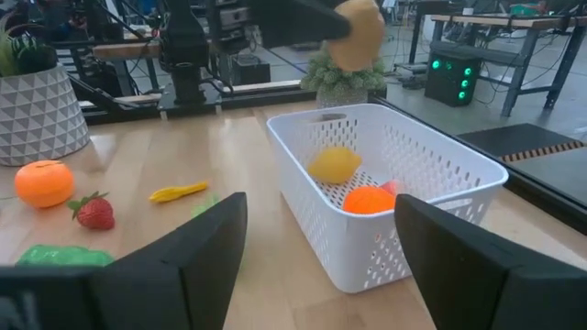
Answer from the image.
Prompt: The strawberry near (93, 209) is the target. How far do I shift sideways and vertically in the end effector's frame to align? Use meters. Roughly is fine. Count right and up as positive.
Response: -0.21, -0.09

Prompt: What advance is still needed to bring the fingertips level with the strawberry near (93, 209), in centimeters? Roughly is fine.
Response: 17

